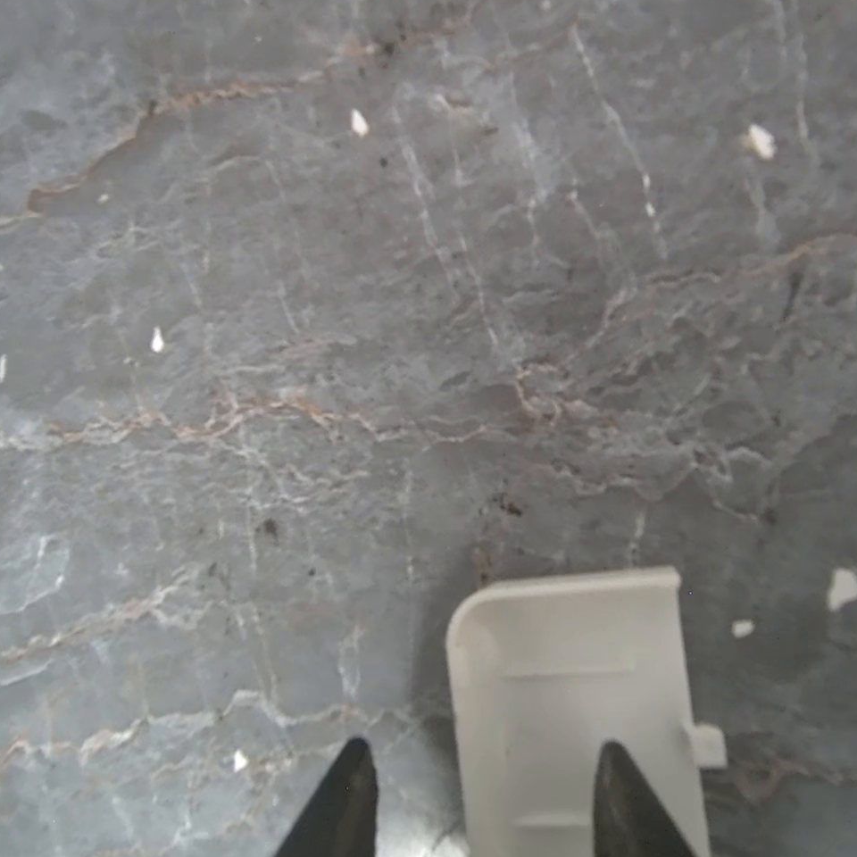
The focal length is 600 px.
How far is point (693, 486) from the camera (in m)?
0.100
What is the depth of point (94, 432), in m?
0.126
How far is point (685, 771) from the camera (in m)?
0.099
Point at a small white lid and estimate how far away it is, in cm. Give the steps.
Location: (566, 649)
Endpoints: (461, 780), (723, 751)
Apparent size = √((723 − 461)² + (780 − 751)²) = 264 px
Physical size ≈ 4.5 cm
Depth = focal length × physical size ÷ apparent size = 600 × 4.5 ÷ 264 = 10.2 cm
